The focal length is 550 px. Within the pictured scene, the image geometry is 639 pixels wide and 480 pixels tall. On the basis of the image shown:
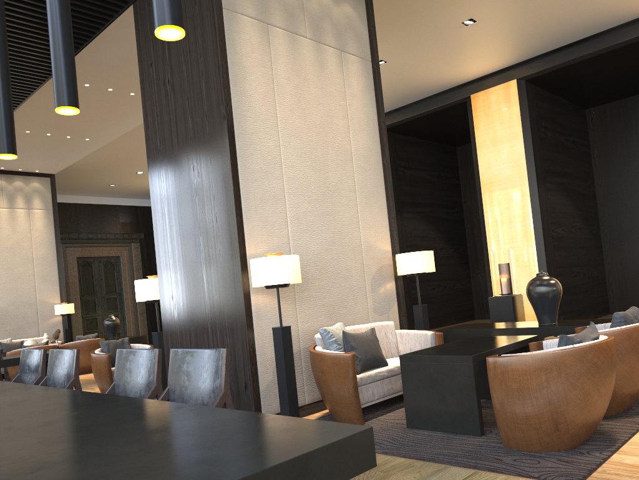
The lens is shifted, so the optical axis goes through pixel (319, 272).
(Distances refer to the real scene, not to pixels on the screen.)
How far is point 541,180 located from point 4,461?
9.19 meters

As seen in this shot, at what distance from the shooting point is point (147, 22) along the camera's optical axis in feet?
16.7

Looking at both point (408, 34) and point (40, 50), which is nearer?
point (40, 50)

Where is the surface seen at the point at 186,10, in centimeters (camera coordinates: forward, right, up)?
(465, -112, 220)

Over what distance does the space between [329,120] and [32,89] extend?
419 centimetres

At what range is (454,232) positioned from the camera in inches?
501

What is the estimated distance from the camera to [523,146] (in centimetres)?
906

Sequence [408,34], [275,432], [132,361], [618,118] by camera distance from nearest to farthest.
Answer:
[275,432], [132,361], [408,34], [618,118]

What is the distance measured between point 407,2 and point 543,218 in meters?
4.26

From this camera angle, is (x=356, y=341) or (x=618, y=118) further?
(x=618, y=118)

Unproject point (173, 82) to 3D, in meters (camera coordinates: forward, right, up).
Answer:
(4.84, -1.28, 1.66)

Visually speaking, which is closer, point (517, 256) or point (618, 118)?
point (517, 256)

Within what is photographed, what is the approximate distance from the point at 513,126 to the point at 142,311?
11.8m

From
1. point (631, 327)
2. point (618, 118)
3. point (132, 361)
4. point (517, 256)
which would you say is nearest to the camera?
point (132, 361)

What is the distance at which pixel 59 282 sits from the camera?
11980mm

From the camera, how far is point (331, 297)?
5.04 metres

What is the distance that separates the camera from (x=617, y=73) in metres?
9.16

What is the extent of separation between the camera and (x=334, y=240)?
514 centimetres

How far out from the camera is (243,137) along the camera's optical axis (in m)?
4.48

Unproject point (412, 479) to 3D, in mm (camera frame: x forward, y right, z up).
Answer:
(2905, 491, -1083)

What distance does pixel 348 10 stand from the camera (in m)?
5.64

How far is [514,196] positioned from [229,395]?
26.0ft

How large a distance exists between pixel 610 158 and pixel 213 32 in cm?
919
